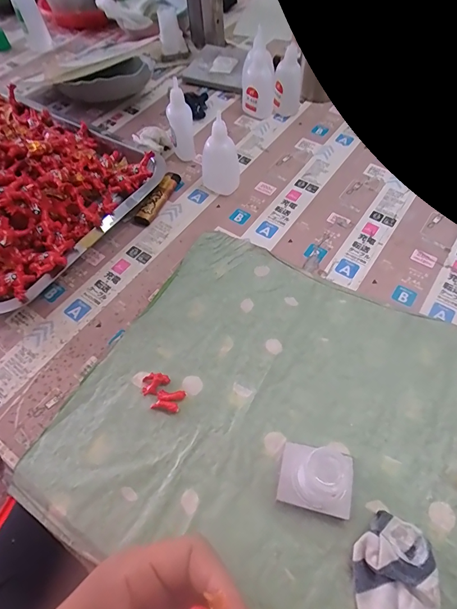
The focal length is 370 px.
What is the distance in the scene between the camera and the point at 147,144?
0.449 metres

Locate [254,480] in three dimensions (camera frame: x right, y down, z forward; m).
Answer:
(0.019, 0.130, 0.275)

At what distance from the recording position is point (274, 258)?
15.19 inches

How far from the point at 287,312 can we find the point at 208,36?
1.603ft

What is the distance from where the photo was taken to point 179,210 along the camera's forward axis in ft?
1.401

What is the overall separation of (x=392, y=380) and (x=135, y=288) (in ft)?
0.824

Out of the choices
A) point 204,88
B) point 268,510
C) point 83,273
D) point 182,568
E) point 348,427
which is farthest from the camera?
point 204,88

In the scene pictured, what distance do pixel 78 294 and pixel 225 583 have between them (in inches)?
10.84

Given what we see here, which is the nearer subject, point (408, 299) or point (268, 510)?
point (268, 510)

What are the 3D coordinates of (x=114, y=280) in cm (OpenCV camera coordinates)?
(-11.6, -2.4, 37.9)

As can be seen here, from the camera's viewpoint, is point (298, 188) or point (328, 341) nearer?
point (328, 341)

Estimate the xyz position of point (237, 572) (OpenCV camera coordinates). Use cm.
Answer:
(0.6, 17.6, 24.5)

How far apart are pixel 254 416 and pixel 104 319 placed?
0.166 m

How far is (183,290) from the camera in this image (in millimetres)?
364

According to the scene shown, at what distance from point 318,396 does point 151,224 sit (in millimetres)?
253

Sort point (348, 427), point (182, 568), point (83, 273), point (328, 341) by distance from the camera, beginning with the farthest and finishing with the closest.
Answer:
point (83, 273) → point (328, 341) → point (348, 427) → point (182, 568)

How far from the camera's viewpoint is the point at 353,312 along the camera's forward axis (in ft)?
1.141

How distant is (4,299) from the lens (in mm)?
340

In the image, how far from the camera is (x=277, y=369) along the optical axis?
0.321 meters

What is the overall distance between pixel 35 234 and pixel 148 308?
0.132 meters

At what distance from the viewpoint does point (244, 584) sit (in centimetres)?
24.1

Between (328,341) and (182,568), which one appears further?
(328,341)

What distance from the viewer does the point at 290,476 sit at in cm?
26.7
